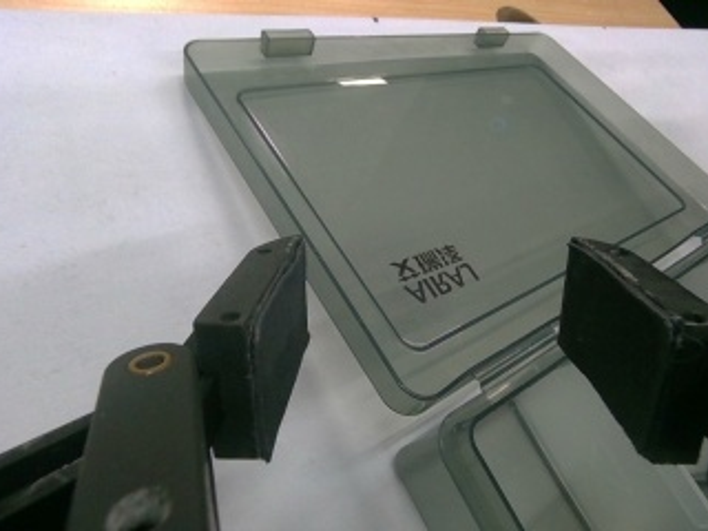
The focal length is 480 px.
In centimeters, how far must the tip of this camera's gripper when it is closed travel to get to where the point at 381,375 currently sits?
3.7

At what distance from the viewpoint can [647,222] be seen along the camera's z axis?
0.721 feet

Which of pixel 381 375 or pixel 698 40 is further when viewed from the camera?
pixel 698 40

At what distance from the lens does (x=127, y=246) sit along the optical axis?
0.435 ft

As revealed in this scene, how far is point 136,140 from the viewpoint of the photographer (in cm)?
14.8

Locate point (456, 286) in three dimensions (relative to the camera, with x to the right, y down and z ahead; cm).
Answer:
(3.5, 0.7, 16.2)

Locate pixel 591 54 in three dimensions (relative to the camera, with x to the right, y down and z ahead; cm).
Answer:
(15.4, -13.7, 29.9)

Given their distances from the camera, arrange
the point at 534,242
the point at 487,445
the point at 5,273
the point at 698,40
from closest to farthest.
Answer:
1. the point at 5,273
2. the point at 487,445
3. the point at 534,242
4. the point at 698,40

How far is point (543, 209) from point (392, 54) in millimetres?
97

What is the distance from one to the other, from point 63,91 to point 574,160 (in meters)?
0.210

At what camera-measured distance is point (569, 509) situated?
140mm

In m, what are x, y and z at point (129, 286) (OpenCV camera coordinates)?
(-0.058, 0.005, 0.128)

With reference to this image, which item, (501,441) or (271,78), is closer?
(501,441)

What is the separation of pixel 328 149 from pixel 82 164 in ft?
0.252

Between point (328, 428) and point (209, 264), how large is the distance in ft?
0.185

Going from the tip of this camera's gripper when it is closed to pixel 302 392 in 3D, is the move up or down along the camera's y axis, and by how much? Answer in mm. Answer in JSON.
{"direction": "down", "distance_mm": 27}

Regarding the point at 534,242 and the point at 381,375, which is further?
the point at 534,242

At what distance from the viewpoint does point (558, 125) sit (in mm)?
239

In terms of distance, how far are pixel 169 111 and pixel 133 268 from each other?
0.186ft

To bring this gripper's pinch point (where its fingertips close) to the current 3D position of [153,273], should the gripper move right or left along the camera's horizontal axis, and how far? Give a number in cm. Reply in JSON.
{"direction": "left", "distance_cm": 7.1}

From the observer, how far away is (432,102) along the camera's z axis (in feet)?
0.688

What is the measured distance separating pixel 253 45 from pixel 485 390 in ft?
0.499

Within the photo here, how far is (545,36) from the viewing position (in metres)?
0.277

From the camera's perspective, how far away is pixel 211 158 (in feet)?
0.509

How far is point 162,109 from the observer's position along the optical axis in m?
0.157

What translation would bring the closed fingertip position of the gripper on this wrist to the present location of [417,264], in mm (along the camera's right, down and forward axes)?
(4, -8, 48)

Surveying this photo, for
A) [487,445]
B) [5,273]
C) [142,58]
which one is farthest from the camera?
[142,58]
